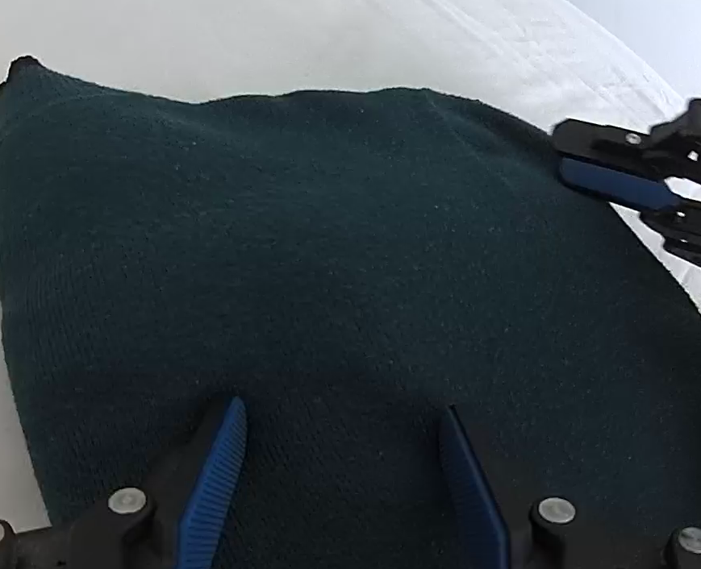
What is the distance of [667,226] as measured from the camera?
8.32 inches

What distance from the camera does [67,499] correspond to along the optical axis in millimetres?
100

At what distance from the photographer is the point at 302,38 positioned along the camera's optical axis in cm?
28.2

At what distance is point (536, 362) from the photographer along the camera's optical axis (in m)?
0.156

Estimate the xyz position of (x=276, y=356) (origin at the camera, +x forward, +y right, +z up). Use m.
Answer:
(0.130, -0.020, -0.019)

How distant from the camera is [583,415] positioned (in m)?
0.154

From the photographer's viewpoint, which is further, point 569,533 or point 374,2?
point 374,2

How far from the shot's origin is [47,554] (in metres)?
0.066

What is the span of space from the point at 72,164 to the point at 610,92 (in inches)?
16.76

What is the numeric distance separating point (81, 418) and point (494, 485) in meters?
0.099

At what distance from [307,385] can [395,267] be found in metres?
0.049

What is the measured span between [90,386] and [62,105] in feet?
0.378

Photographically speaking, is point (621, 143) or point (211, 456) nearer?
point (211, 456)

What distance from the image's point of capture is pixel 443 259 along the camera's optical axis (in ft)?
0.540

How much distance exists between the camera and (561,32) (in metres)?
0.436

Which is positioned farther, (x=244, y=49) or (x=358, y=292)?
(x=244, y=49)

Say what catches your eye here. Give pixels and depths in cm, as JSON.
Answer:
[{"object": "dark green knitted garment", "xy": [325, 291], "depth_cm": 14.2}]

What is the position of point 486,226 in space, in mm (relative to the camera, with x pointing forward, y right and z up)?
(180, 50, 21)
